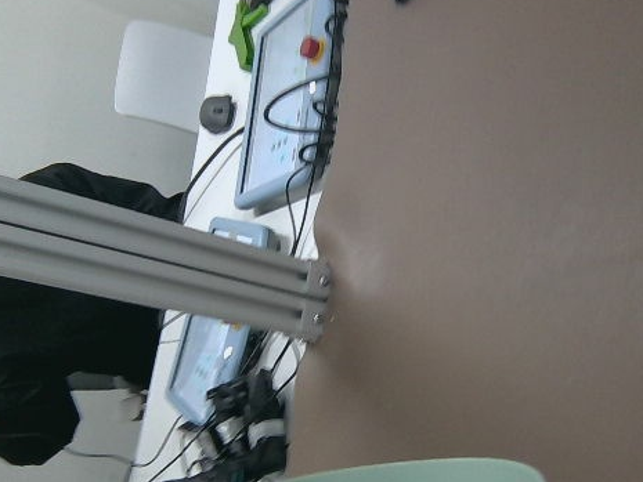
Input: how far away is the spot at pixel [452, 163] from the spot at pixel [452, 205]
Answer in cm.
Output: Approximately 3 cm.
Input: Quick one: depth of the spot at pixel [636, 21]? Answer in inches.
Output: Looks like 14 in.
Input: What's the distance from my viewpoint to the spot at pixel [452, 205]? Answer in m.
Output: Roughly 0.45 m from the viewpoint.
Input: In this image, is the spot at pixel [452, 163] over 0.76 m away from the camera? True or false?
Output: False.
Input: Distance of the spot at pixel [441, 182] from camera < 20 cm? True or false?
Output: False.
